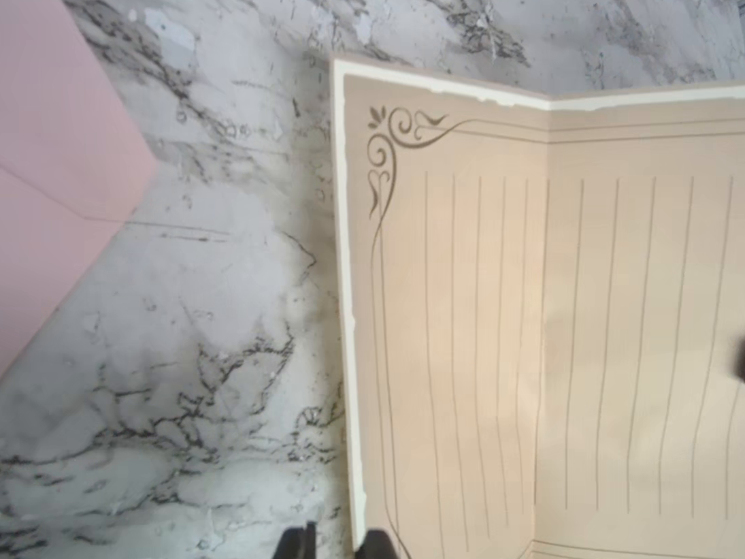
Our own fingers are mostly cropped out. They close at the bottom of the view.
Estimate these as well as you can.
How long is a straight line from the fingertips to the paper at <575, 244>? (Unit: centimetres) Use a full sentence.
Right now, the paper at <575, 244> is 13.5 centimeters from the gripper tips.

